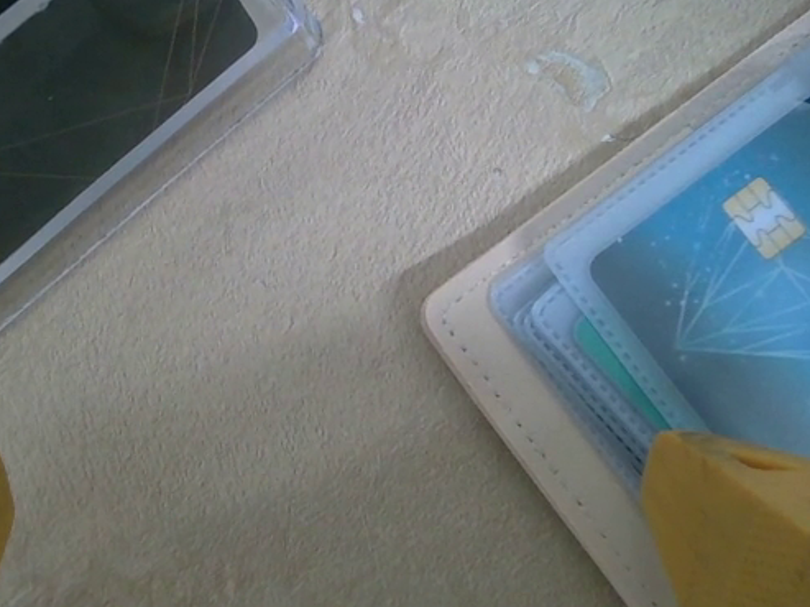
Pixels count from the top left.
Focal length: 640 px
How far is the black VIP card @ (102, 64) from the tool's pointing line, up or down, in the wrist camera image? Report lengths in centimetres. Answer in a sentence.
Go 5.2 cm up.
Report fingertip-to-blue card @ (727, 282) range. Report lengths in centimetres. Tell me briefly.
Roughly 6.9 cm.
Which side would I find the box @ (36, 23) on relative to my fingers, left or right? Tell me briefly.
Easy: left.
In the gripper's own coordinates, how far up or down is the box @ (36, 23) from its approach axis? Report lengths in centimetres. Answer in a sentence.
You need 5.9 cm up.
